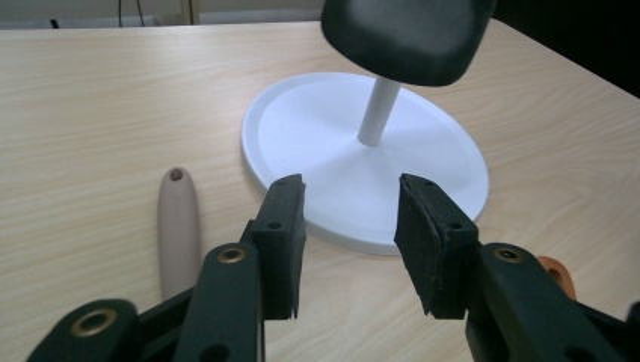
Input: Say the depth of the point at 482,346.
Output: 68 mm.
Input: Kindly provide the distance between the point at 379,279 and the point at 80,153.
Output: 221 mm.
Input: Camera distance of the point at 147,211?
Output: 206 mm.
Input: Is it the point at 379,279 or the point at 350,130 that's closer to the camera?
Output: The point at 379,279.
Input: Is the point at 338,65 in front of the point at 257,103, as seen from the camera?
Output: No.
